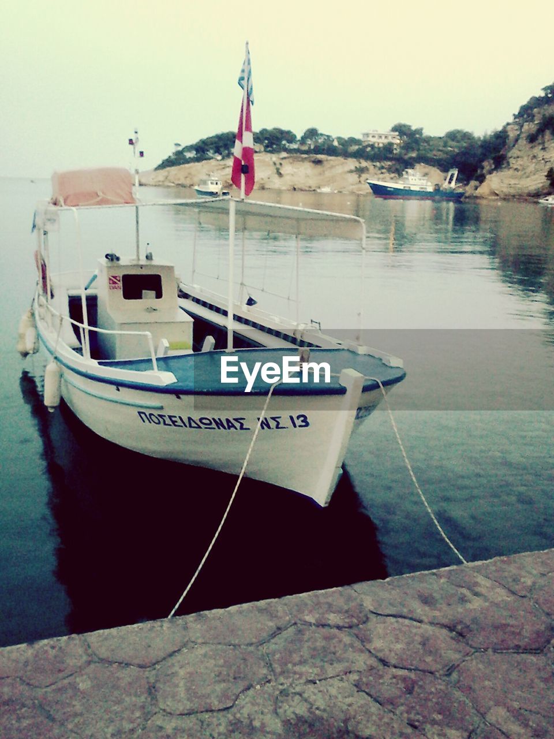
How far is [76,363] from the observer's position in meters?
9.65

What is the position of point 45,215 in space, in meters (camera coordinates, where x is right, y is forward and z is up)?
(-4.13, 11.09, 2.76)

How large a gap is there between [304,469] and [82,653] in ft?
16.3

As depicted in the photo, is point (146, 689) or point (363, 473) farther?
point (363, 473)

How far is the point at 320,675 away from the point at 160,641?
3.11 feet

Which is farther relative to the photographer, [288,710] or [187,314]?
[187,314]

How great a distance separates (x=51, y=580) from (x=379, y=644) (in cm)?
469

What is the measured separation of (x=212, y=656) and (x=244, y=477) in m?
5.39

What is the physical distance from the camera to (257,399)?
7746 mm

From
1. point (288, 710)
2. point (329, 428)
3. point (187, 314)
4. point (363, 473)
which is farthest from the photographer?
point (187, 314)

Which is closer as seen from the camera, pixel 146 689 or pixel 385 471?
pixel 146 689

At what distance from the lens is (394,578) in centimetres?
436

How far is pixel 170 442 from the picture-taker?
873 cm

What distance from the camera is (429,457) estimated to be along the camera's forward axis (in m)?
10.3

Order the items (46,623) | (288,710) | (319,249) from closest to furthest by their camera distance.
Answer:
(288,710) → (46,623) → (319,249)

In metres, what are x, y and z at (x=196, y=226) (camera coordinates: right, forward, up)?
(-1.65, 12.69, 2.92)

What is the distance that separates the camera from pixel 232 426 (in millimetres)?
8117

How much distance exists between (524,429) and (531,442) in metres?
0.58

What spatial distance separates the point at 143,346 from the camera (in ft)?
34.9

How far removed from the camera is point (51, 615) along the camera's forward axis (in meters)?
6.44

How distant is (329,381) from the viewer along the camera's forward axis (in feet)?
25.6

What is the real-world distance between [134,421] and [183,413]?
106 cm

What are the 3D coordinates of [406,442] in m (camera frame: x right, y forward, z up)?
(2.27, 10.89, -1.28)
